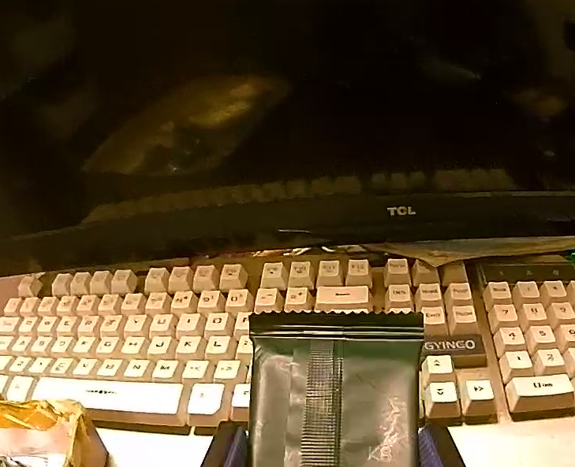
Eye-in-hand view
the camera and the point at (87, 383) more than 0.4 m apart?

No.

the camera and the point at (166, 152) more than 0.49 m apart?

No.

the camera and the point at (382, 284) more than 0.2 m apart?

Yes.

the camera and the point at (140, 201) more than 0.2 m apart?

Yes.

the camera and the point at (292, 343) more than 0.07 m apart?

Yes.

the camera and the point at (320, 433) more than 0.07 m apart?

Yes.

